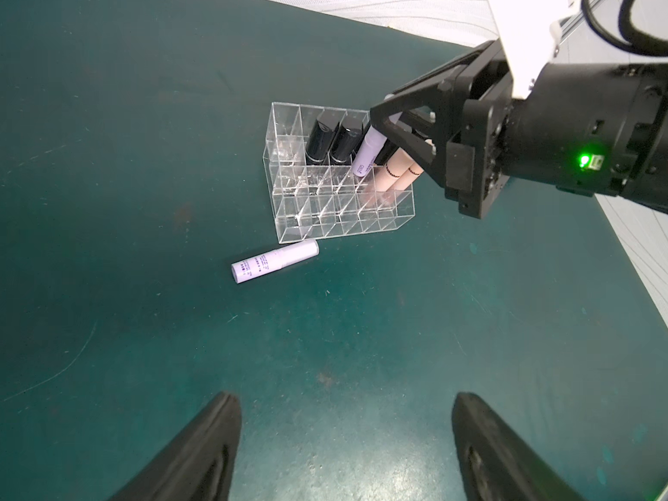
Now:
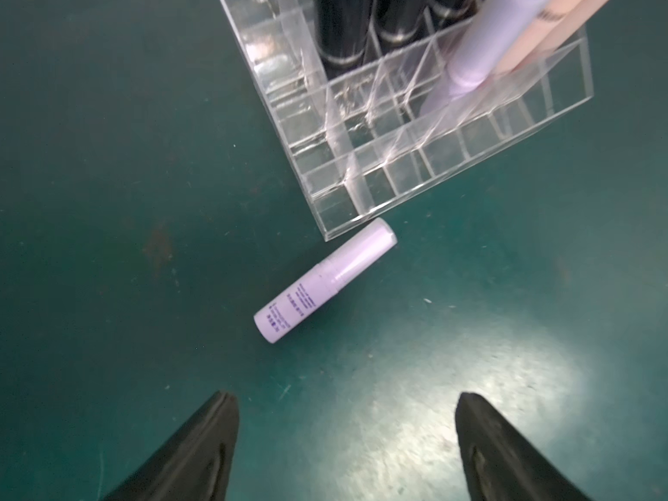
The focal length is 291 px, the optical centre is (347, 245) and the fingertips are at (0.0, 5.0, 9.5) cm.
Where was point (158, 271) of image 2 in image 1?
[178, 227]
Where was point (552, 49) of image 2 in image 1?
[399, 190]
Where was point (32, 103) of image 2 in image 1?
[136, 121]
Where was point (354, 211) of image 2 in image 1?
[298, 233]
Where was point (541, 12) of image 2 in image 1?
[388, 171]
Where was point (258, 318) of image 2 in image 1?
[235, 265]
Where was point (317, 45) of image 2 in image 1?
[305, 150]
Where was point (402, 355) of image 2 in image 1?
[307, 317]
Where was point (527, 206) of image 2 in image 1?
[386, 261]
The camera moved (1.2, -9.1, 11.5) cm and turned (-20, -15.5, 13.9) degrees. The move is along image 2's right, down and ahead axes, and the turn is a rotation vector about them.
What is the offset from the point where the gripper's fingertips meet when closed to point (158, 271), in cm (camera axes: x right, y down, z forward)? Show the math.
Match in image 1: (178, 227)
Lens distortion: small
Corrected for the turn = (178, 227) rotated by (20, 15.5, -13.9) degrees = (253, 159)
Parallax in y = 159 - 271 = -112 px
Pixels from centre = 159 - 245 = -86 px
Depth = (focal length × move down - pixels from centre × move ahead) / parallax = (291 × (-9.1) - (-86) × 11.5) / (-112) = (-2648.1 - (-989)) / (-112) = -1659.1 / (-112) = 14.8 cm
Right of the camera = (x - centre x) × depth / focal length = (158 - 347) × 14.8 / 291 = -9.6 cm
Down from the camera = (y - centre y) × depth / focal length = (271 - 245) × 14.8 / 291 = 1.3 cm
From the fingertips = (right, down, depth) - fingertips = (-9.6, 1.3, 14.8) - (0.0, 5.0, 9.5) = (-9.6, -3.7, 5.3) cm
Between the fingers? no
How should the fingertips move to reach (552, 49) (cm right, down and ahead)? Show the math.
Match in image 1: (399, 190)
Lens distortion: small
Corrected for the turn = (399, 190) rotated by (20, 15.5, -13.9) degrees = (469, 35)
Parallax in x = 469 - 552 = -83 px
Pixels from centre = 469 - 347 = 122 px
Depth = (focal length × move right - pixels from centre × move ahead) / parallax = (291 × 1.2 - 122 × 11.5) / (-83) = (349.2 - 1403) / (-83) = -1053.8 / (-83) = 12.7 cm
Right of the camera ≈ 9.0 cm
Down from the camera ≈ -8.0 cm
From the fingertips = (right, down, depth) - fingertips = (9.0, -8.0, 12.7) - (0.0, 5.0, 9.5) = (9.0, -13.0, 3.2) cm
Between the fingers? no
